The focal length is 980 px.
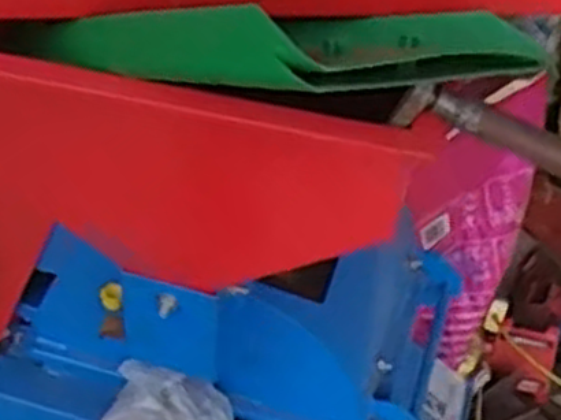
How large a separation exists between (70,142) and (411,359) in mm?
460

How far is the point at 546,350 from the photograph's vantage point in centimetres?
166.8

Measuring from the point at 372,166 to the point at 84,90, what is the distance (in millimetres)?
181

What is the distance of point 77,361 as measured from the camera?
3.233 feet

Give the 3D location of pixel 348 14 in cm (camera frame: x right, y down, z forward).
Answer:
(4.2, -12.3, 63.3)

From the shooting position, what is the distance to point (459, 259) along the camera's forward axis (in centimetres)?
137.9

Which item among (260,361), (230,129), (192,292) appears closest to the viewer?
(230,129)

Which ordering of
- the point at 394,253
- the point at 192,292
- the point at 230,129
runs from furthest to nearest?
the point at 394,253 → the point at 192,292 → the point at 230,129

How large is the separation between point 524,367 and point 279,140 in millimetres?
1183

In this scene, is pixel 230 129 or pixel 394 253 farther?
pixel 394 253

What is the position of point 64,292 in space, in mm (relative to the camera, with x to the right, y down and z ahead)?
(-209, 79, 938)

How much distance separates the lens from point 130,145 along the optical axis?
25.55 inches

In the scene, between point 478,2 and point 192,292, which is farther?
point 192,292

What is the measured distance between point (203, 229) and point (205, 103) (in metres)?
0.162

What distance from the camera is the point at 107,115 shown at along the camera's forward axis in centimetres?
61.9

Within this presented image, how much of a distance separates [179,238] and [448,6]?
25.9 cm

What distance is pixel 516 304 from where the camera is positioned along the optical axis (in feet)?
5.606

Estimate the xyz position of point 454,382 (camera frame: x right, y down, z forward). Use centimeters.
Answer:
(20.9, 20.8, 118.8)

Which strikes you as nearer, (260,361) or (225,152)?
(225,152)

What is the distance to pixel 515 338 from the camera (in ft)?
5.464

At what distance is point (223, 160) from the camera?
0.631 metres

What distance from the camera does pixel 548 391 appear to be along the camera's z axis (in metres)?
1.671

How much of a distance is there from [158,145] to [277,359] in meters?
0.347
